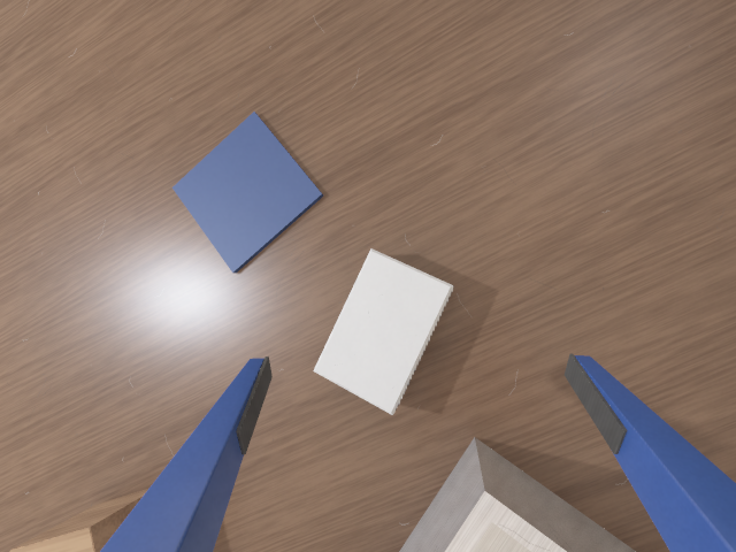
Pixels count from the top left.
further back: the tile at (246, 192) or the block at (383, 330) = The tile
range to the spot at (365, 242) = 195 millimetres
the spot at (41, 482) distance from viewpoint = 220 millimetres
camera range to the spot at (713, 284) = 161 millimetres
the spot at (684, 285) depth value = 163 millimetres
